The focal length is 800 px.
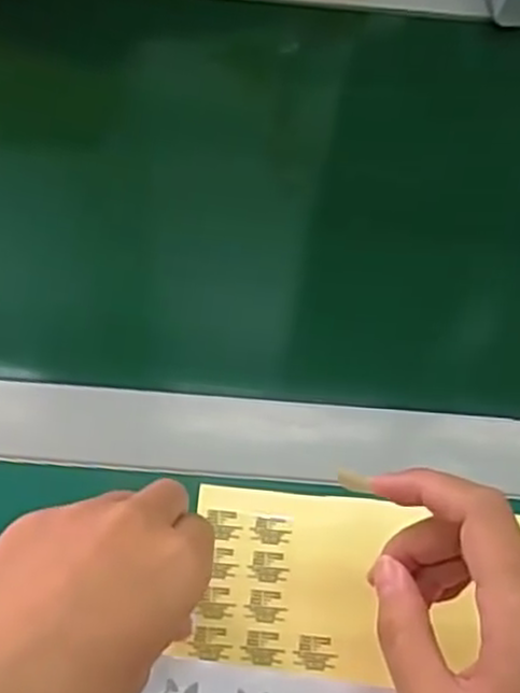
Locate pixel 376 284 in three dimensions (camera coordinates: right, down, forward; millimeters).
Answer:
(153, -81, 1065)

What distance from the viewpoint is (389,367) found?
1058 millimetres

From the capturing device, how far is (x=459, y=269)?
0.964 m

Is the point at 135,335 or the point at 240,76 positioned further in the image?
the point at 135,335

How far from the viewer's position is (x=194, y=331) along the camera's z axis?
52.11 inches

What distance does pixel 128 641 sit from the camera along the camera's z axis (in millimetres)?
242

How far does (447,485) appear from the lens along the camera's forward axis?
0.892 ft

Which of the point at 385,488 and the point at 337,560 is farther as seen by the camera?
the point at 337,560

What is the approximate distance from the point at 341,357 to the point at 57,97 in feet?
1.771

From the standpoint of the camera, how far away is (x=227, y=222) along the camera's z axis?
4.086 feet

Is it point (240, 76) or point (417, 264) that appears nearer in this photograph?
point (417, 264)

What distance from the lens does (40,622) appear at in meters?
0.234

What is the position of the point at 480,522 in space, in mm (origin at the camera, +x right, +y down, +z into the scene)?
(72, 57, 259)

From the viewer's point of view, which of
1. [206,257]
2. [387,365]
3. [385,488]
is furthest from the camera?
[206,257]

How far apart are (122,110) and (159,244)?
0.709ft

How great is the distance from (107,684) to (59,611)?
27 mm

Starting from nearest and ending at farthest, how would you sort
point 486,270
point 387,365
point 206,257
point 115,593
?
point 115,593
point 486,270
point 387,365
point 206,257

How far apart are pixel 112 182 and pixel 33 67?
0.657 feet

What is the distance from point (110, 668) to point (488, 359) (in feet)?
2.506

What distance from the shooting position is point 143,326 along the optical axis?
132.7cm

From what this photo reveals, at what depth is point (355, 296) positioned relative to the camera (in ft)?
3.594

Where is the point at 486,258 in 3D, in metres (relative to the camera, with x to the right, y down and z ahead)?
(0.261, -0.101, 0.935)

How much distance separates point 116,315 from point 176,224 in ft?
0.610
